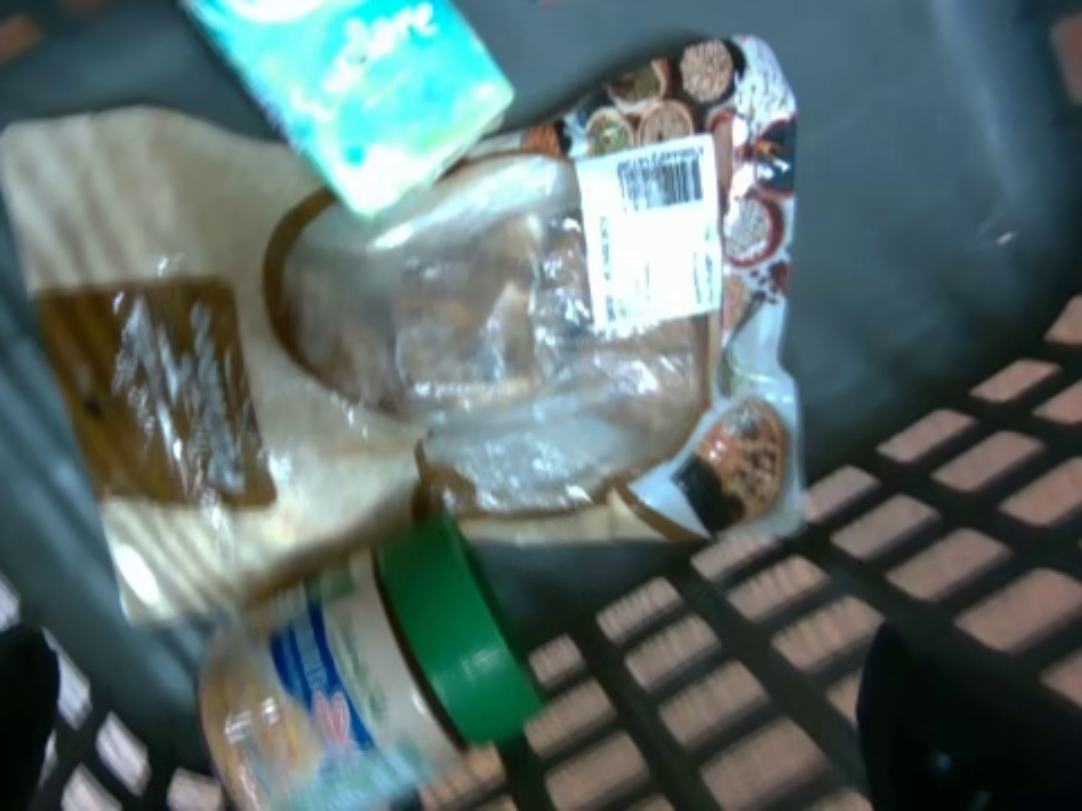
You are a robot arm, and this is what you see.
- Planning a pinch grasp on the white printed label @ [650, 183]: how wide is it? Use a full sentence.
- Width-wise, the white printed label @ [650, 183] comes in at 3.7 cm.
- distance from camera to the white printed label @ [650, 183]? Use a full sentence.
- Seen from the camera, the white printed label @ [650, 183] lies at a depth of 20.3 cm.
